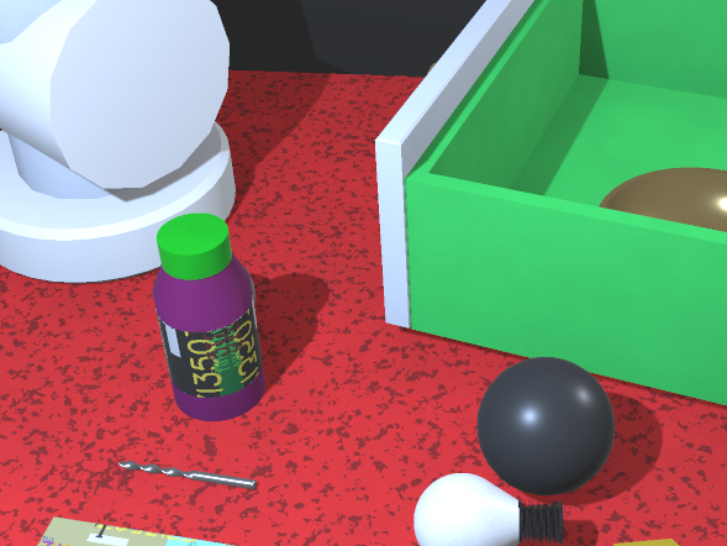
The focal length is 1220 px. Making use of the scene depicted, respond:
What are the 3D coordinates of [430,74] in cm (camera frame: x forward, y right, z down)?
(55.9, 3.1, -9.1)

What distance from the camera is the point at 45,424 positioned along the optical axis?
0.560m

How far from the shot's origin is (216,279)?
20.29 inches

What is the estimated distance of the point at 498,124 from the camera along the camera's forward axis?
61.4cm

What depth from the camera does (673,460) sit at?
51.9 centimetres

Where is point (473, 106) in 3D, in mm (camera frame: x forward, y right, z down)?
(572, 52, -78)

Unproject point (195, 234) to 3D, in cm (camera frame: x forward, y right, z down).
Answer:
(51.5, -7.0, -1.6)

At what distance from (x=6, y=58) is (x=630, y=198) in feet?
1.015

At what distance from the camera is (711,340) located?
20.06 inches

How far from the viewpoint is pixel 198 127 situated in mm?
636

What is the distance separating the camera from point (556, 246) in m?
0.514

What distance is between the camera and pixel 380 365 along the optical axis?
1.895 feet

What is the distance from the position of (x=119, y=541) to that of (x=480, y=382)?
188mm

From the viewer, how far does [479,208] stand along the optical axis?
51.9cm
